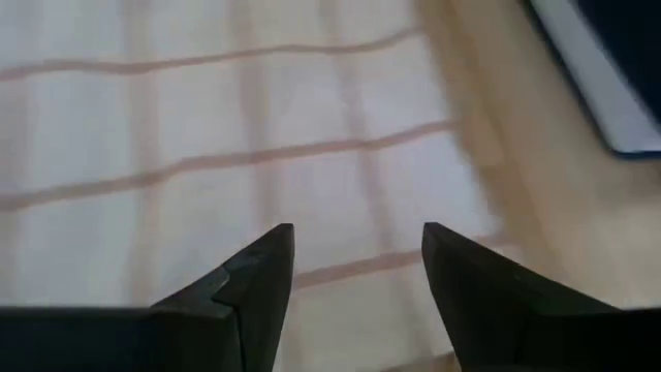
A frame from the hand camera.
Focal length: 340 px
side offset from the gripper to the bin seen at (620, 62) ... 0.173 meters right
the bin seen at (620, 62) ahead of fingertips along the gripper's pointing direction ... 0.129 meters
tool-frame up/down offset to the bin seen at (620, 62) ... 0.056 meters up
